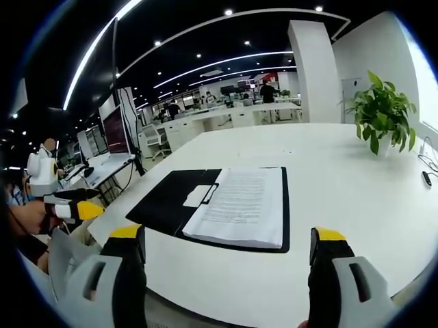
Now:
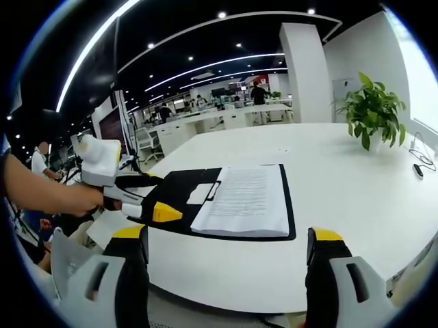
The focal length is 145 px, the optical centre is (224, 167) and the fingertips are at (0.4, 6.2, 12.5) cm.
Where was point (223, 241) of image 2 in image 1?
[215, 248]
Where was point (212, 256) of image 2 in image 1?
[201, 263]
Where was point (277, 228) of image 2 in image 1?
[269, 239]
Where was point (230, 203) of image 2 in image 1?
[225, 208]
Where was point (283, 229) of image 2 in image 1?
[276, 240]
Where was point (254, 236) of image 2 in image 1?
[245, 245]
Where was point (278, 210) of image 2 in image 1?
[273, 219]
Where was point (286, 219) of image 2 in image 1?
[280, 228]
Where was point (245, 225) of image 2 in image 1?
[236, 233]
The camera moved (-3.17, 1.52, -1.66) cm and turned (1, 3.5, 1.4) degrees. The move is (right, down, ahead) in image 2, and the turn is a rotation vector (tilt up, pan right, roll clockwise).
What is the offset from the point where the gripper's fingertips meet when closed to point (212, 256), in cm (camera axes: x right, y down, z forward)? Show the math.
Match in image 1: (201, 263)
Lens distortion: too large to triangulate
Depth ≈ 24.0 cm
Right of the camera ≈ -2.4 cm
Down from the camera ≈ 17.1 cm
From the fingertips = (right, down, depth) - fingertips = (-2.4, 17.1, 24.0) - (0.4, 6.2, 12.5) = (-2.8, 10.9, 11.5) cm
If I closed now, would that point be between the fingertips? no
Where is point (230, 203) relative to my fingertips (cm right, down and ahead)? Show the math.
Match in image 1: (225, 208)
Lens distortion: small
Without the rotation = (225, 208) rotated by (-1, -3.5, -1.4) degrees = (217, 211)
Shift in x = 217 - 230 = -13 px
Pixels from centre = 217 - 224 = -7 px
Depth = (focal length · move right - pixels from centre · move ahead) / shift = (145 · (-3.17) - (-7) · (-1.66)) / (-13) = (-459.65 - 11.62) / (-13) = -471.27 / (-13) = 36.3 cm
Right of the camera = (x - centre x) · depth / focal length = (230 - 224) · 36.3 / 145 = 1.5 cm
Down from the camera = (y - centre y) · depth / focal length = (203 - 167) · 36.3 / 145 = 9.0 cm
From the fingertips = (right, down, depth) - fingertips = (1.5, 9.0, 36.3) - (0.4, 6.2, 12.5) = (1.1, 2.8, 23.8) cm
If I closed now, would that point be between the fingertips? no
